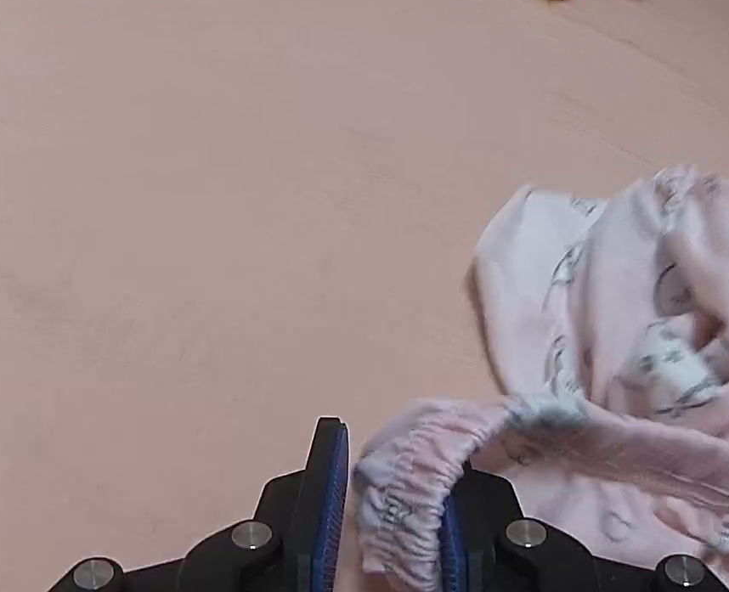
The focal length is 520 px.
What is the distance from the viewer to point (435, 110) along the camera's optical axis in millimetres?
271

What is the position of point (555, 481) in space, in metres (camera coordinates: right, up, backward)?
(0.046, -0.045, -0.117)

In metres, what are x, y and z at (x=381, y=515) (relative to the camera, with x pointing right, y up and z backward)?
(0.003, -0.044, -0.098)

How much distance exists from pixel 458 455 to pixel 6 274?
0.598 ft

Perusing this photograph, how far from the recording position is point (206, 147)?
227 millimetres

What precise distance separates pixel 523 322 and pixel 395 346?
0.047m

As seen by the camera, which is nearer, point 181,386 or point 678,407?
point 678,407

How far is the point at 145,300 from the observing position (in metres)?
0.178

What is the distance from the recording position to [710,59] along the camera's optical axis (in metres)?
0.466

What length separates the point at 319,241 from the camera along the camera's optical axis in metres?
0.204

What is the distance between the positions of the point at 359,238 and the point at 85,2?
0.955ft

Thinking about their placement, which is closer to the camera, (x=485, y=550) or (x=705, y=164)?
(x=485, y=550)

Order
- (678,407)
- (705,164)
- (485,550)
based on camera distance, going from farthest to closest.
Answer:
1. (705,164)
2. (678,407)
3. (485,550)

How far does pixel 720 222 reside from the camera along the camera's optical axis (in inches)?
5.71

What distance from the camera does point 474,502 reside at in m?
0.084

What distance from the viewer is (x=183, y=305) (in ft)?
0.588

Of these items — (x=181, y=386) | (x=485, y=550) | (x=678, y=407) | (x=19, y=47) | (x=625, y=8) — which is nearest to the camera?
(x=485, y=550)

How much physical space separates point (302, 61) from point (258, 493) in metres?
0.235

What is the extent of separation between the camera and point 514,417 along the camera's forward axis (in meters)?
0.106

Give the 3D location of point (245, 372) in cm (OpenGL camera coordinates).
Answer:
(-3.9, -2.5, -16.9)

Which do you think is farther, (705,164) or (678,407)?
(705,164)

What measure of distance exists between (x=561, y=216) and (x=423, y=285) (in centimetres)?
7.2

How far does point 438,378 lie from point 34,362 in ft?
0.467
